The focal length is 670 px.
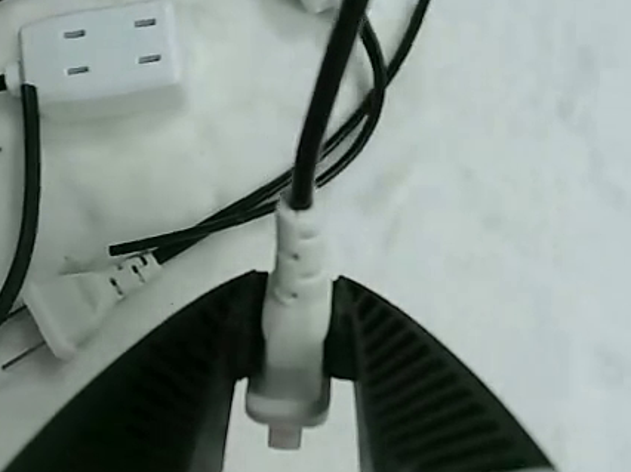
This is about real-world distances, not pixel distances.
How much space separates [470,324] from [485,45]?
0.299ft

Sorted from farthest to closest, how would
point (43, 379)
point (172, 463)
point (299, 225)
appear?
point (43, 379)
point (299, 225)
point (172, 463)

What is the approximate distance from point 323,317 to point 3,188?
13.6 centimetres

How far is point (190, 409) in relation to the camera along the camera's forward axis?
0.10 meters

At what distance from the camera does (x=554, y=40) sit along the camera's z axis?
219 mm

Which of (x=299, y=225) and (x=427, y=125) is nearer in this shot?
(x=299, y=225)

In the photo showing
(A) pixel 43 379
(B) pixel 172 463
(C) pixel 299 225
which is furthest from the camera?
(A) pixel 43 379

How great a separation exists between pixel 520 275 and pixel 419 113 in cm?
6.0

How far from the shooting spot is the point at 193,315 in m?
0.12

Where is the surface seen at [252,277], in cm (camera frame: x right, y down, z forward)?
(-1.3, 0.8, 13.4)

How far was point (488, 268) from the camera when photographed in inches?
8.15

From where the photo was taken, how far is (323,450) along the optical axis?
0.20 metres

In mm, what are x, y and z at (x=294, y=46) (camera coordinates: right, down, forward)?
(-7, -63, 220)

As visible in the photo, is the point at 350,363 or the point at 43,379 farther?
the point at 43,379

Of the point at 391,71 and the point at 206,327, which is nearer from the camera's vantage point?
the point at 206,327

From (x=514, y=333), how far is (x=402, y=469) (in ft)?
0.41

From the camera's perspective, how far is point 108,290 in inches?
8.08

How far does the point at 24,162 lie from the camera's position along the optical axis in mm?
204

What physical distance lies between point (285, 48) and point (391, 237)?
7.2 cm

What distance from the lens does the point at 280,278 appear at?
12.0cm

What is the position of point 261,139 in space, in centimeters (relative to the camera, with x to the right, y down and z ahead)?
(-1.7, -3.1, 21.4)

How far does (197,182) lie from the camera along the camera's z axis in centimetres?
21.2

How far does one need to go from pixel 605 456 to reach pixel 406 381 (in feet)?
0.40
